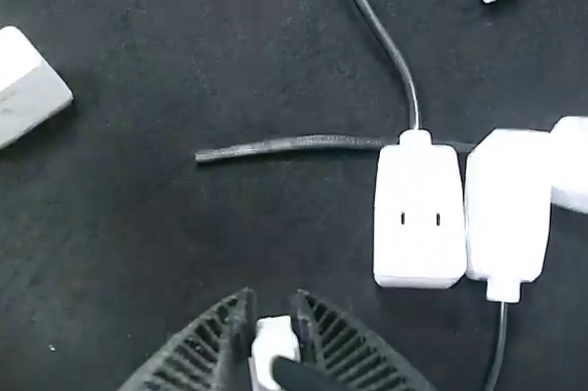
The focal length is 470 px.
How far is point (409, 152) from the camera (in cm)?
16.9
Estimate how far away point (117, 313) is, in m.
0.180
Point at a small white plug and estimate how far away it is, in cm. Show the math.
Pixel: (418, 202)
Endpoints: (420, 130), (420, 287)
Size in pixels = 287 - 130 = 157 px
Physical size ~ 5.9 cm
Distance = focal length * physical size / size in pixels = 470 * 5.9 / 157 = 17.7 cm
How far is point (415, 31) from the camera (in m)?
0.201
